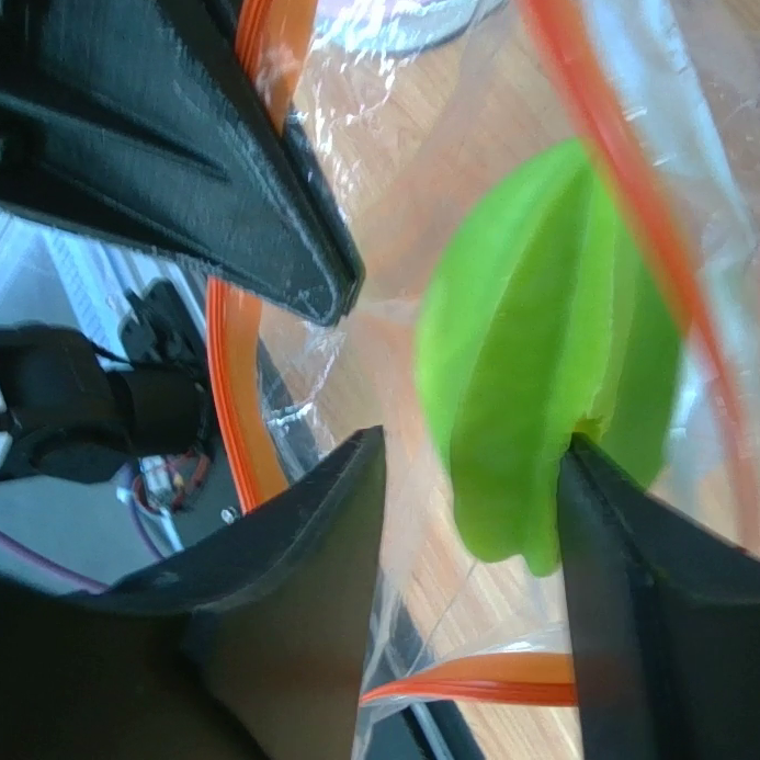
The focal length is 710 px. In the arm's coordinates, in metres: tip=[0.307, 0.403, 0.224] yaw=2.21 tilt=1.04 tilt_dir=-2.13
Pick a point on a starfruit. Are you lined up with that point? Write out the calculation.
Starfruit: at (533, 366)
Where the gripper would land if it went straight down: (702, 419)
Offset right in the picture ≈ 0.024 m, after correcting for the viewing angle (in raw pixels, the point is left of the landing spot)
Offset up in the picture ≈ 0.016 m
Picture right, in the arm's axes = (cos(yaw), sin(yaw)) = (cos(2.21), sin(2.21)) = (-0.597, 0.803)
Picture up, in the arm's axes = (-sin(yaw), cos(yaw)) = (-0.803, -0.597)
Move = offset right × picture right + offset up × picture up = 0.024 × (-0.597, 0.803) + 0.016 × (-0.803, -0.597) = (-0.027, 0.010) m
Goal = tip + move = (0.307, 0.403) + (-0.027, 0.010) = (0.280, 0.413) m
Length of the move = √((-0.027)² + 0.010²) = 0.029 m
Lined up (within 0.02 m)? 0.029 ≥ 0.02, so no
